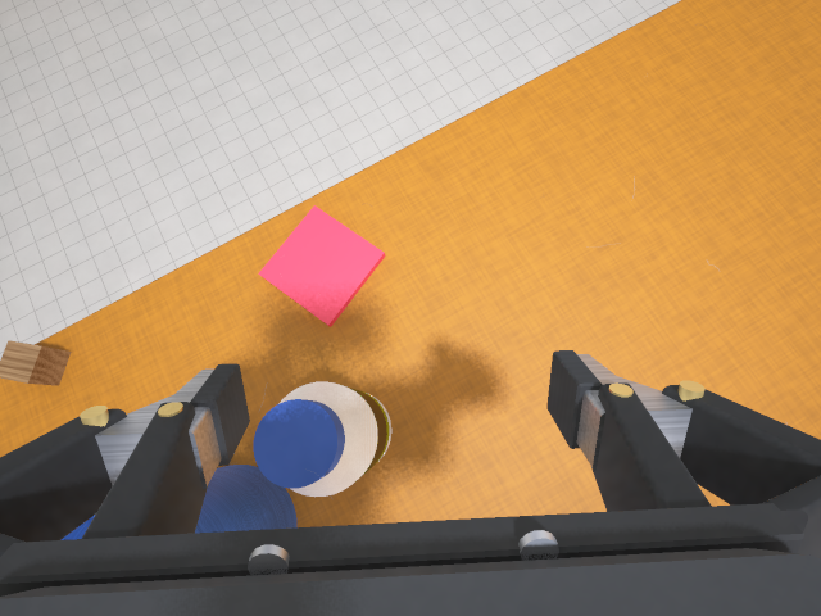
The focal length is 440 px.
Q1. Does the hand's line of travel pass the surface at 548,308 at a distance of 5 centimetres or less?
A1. Nope

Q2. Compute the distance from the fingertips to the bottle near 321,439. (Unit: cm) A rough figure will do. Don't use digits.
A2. Six centimetres

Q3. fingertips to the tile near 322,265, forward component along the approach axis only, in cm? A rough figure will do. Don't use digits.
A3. Seventeen centimetres

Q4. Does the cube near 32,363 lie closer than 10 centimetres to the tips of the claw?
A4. Nope

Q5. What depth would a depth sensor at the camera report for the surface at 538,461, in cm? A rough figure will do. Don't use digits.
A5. Twenty-five centimetres

